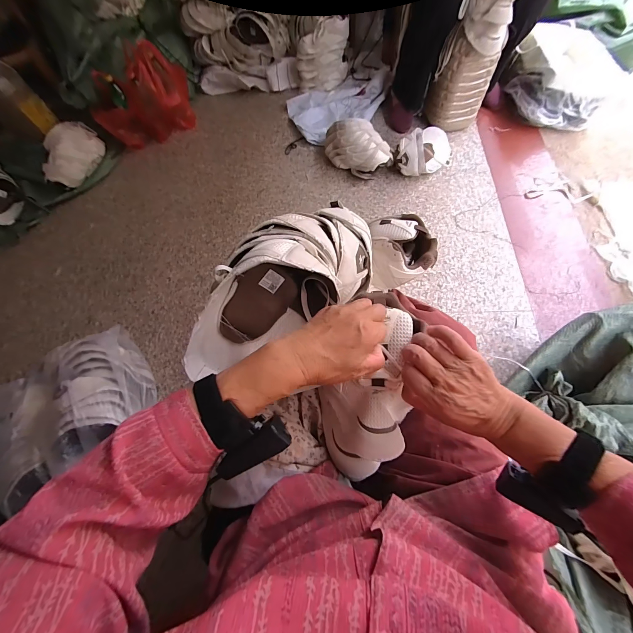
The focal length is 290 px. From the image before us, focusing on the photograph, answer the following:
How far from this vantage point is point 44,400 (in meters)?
0.68

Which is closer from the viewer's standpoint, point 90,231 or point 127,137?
point 90,231

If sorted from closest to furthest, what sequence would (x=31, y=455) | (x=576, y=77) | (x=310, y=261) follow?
(x=310, y=261)
(x=31, y=455)
(x=576, y=77)

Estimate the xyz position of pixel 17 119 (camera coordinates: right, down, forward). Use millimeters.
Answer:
(-1208, -796, 1170)

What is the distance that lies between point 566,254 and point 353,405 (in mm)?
934

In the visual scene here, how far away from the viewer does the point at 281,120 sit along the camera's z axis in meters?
1.31

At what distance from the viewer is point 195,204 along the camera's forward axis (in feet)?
3.72

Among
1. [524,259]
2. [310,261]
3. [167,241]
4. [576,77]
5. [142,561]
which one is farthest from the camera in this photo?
[576,77]

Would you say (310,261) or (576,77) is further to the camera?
(576,77)

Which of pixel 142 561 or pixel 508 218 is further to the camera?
pixel 508 218

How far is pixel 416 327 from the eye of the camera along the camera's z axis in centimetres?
36.6

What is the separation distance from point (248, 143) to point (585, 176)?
1.30 metres

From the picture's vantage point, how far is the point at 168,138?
4.259 ft

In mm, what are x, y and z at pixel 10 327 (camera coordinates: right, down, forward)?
(-964, 35, 913)

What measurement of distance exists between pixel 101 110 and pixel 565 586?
1.96 metres

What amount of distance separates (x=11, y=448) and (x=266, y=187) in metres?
1.06

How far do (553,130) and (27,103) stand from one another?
84.13 inches

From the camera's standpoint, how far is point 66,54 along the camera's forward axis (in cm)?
117.5

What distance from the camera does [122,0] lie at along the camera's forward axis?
1.18 meters

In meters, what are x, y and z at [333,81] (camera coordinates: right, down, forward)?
(0.075, -1.058, 1.301)

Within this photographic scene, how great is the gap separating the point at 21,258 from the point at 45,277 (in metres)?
0.11

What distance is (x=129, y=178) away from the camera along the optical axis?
1.21 metres

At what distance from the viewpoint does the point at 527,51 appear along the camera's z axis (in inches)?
43.28
